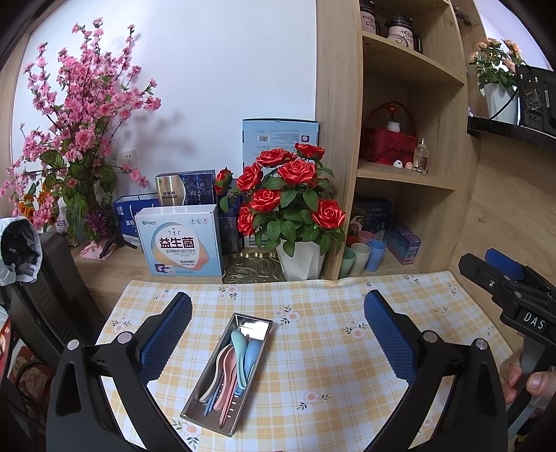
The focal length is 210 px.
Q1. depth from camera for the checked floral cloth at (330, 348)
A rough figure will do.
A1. roughly 436 millimetres

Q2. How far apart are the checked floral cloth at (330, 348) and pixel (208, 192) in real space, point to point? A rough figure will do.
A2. roughly 593 millimetres

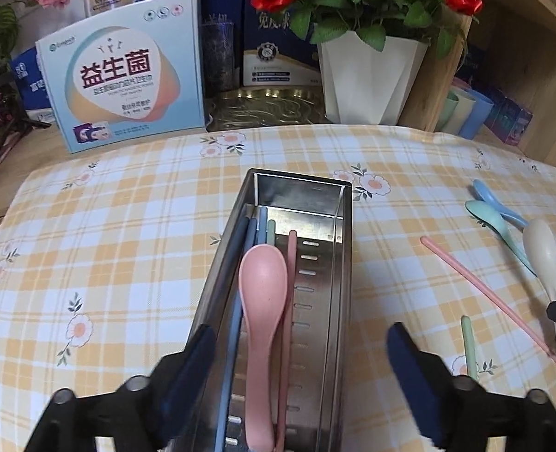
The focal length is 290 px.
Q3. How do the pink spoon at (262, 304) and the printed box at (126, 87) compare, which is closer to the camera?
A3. the pink spoon

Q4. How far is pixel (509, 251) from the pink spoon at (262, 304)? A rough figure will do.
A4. roughly 306 millimetres

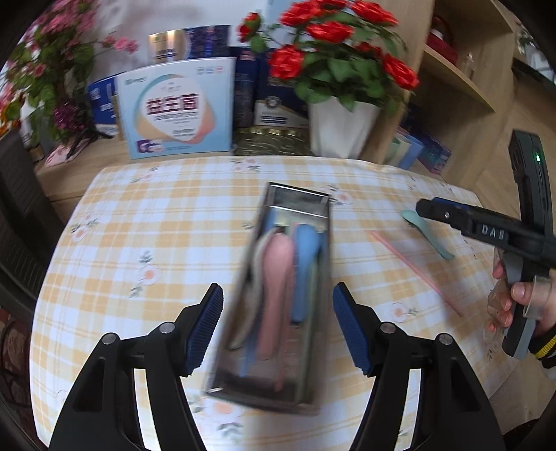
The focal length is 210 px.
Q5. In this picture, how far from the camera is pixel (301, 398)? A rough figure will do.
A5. roughly 161 millimetres

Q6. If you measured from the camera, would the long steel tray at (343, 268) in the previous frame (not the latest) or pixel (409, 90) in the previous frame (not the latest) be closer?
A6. the long steel tray at (343, 268) in the previous frame (not the latest)

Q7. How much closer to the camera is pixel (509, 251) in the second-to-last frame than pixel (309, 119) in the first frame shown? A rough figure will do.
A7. 496 millimetres

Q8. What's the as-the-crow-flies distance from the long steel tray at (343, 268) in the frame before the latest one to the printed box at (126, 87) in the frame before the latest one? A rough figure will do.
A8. roughly 422 millimetres

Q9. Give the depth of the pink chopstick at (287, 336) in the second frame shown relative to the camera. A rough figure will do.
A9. roughly 197 millimetres

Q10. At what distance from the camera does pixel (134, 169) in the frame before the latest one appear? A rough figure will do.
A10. roughly 333 millimetres

